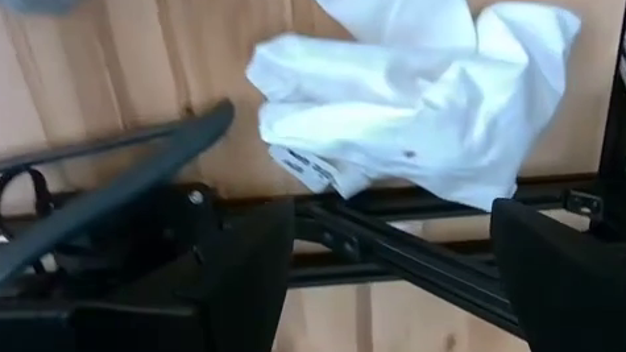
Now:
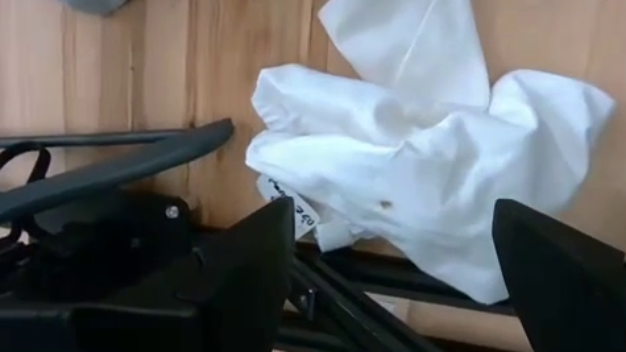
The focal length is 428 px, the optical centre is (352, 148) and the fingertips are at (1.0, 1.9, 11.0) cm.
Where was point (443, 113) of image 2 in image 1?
[443, 62]
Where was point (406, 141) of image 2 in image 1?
[424, 100]
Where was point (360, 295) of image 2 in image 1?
[387, 228]
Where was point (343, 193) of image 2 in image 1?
[365, 151]
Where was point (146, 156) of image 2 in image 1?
[156, 162]
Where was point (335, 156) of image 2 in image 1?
[357, 123]
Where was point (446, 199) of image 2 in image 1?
[463, 141]
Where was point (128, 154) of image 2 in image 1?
[134, 163]
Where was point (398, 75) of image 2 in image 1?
[389, 29]
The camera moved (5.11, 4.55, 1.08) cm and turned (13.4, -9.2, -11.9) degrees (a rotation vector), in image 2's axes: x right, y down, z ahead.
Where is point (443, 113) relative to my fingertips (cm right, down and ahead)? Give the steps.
Match in image 1: (443, 62)
Lens distortion: small
Without the rotation = (443, 62) rotated by (-13.4, 9.2, 11.9) degrees = (522, 190)
Parallax in x = 522 − 443 = 79 px
Pixels from centre = 522 − 352 = 170 px
Depth = (focal length × move right − pixels from centre × move ahead) ÷ parallax = (428 × 5.11 − 170 × 1.08) ÷ 79 = (2187.08 − 183.6) ÷ 79 = 2003.48 ÷ 79 = 25.4 cm
Right of the camera = (x − centre x) × depth ÷ focal length = (443 − 352) × 25.4 ÷ 428 = 5.4 cm
Down from the camera = (y − centre y) × depth ÷ focal length = (113 − 148) × 25.4 ÷ 428 = -2.1 cm
From the fingertips = (right, down, depth) − fingertips = (5.4, -2.1, 25.4) − (1.0, 1.9, 11.0) = (4.4, -4.0, 14.4) cm
Between the fingers? no
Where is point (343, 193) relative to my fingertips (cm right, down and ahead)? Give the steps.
Match in image 1: (365, 151)
Lens distortion: small
Without the rotation = (365, 151) rotated by (-13.4, 9.2, 11.9) degrees = (424, 264)
Parallax in x = 424 − 343 = 81 px
Pixels from centre = 424 − 352 = 72 px
Depth = (focal length × move right − pixels from centre × move ahead) ÷ parallax = (428 × 5.11 − 72 × 1.08) ÷ 81 = (2187.08 − 77.76) ÷ 81 = 2109.32 ÷ 81 = 26.0 cm
Right of the camera = (x − centre x) × depth ÷ focal length = (343 − 352) × 26.0 ÷ 428 = -0.5 cm
Down from the camera = (y − centre y) × depth ÷ focal length = (193 − 148) × 26.0 ÷ 428 = 2.7 cm
From the fingertips = (right, down, depth) − fingertips = (-0.5, 2.7, 26.0) − (1.0, 1.9, 11.0) = (-1.5, 0.8, 15.0) cm
Between the fingers? no
